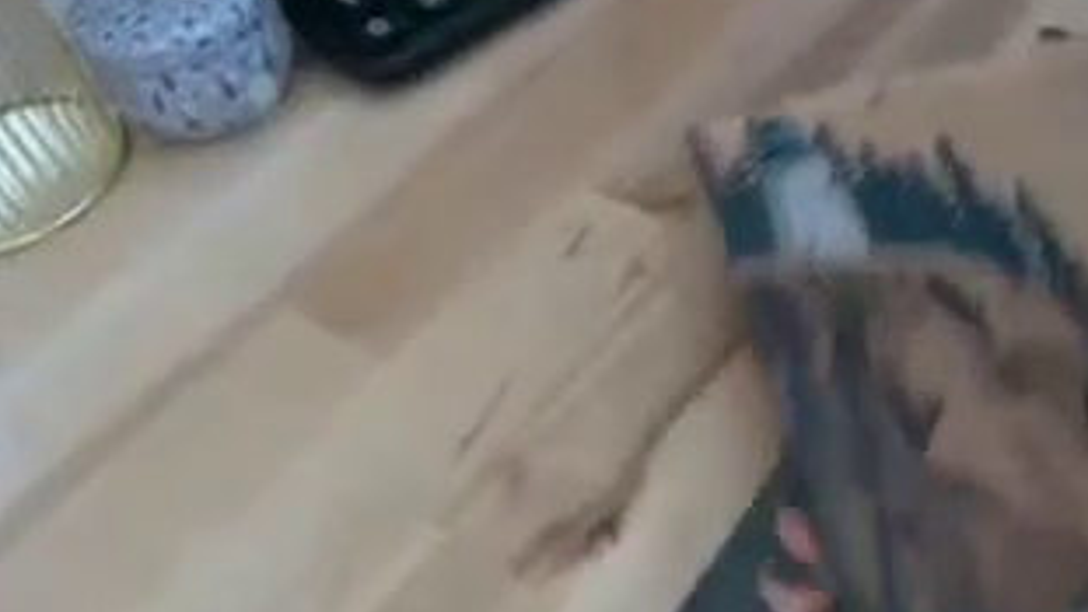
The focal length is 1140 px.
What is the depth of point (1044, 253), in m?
0.28
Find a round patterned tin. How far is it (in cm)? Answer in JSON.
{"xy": [180, 29], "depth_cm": 33.9}
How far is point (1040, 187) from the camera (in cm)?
29.4
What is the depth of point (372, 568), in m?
0.27
